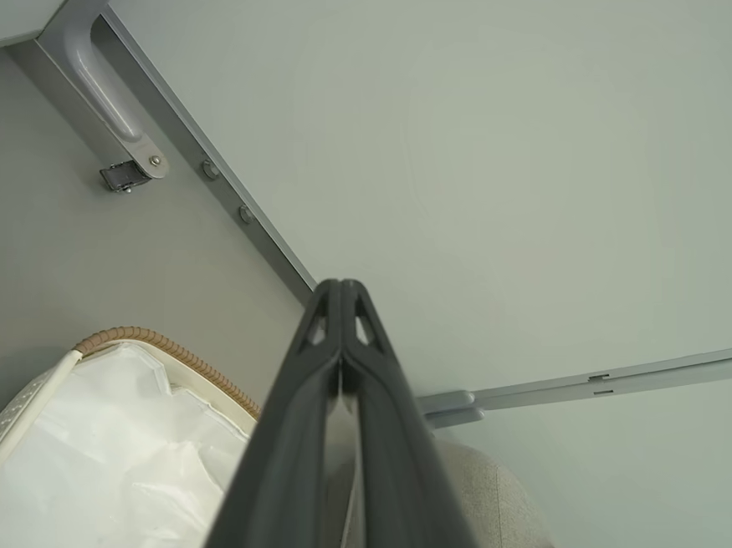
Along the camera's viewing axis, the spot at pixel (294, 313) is 81.4 centimeters out.
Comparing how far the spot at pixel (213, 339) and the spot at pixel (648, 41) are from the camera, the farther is the spot at pixel (213, 339).
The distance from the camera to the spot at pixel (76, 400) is 35.9 centimeters.
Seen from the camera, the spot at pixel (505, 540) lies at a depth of 53.2 centimeters.
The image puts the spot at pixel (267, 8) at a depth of 49.3 centimeters.
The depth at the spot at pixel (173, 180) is 63.8 centimeters.
